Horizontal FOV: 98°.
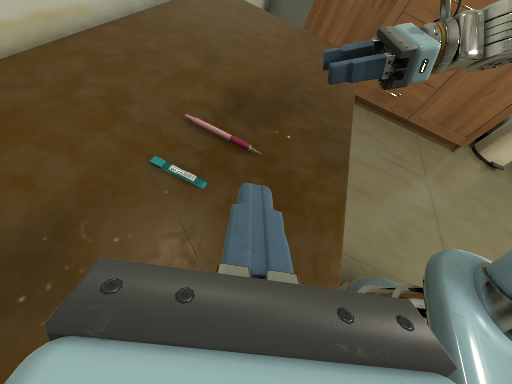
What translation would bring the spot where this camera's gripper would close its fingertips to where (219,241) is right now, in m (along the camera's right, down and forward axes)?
(-0.043, 0.055, 0.128)

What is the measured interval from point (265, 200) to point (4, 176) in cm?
31.4

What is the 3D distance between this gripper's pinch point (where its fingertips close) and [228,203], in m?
0.167

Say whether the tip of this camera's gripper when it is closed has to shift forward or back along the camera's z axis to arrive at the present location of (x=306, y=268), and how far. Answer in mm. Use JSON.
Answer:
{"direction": "forward", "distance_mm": 141}

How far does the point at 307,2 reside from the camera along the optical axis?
5.274ft

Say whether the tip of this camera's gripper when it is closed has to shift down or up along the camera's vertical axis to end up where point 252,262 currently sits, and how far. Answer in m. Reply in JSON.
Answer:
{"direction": "down", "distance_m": 0.020}

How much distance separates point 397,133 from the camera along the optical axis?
62.08 inches

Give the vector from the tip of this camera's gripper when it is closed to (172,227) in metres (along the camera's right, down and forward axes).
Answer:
(-0.100, 0.037, 0.120)

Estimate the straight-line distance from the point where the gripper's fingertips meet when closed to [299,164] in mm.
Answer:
271

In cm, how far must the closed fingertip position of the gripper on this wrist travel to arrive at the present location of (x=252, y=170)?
21.5

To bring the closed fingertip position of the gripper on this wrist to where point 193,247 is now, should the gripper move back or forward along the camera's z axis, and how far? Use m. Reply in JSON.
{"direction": "forward", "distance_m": 0.114}

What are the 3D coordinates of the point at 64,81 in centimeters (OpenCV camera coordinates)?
(-30.4, -17.6, 35.5)

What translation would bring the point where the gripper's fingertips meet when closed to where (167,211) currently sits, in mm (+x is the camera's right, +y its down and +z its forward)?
(-110, 18, 130)

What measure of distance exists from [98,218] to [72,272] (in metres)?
0.060

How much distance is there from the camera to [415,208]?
1.164 meters

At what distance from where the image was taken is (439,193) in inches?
51.42

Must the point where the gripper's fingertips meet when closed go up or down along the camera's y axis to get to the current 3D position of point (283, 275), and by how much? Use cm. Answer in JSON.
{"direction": "down", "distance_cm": 2.3}

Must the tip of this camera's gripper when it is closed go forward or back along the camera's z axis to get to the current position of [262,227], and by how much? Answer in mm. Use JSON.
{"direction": "back", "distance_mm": 47}

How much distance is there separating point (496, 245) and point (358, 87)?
47.21 inches

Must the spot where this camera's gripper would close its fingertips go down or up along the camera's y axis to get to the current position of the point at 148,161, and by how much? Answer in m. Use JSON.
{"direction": "up", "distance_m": 0.050}
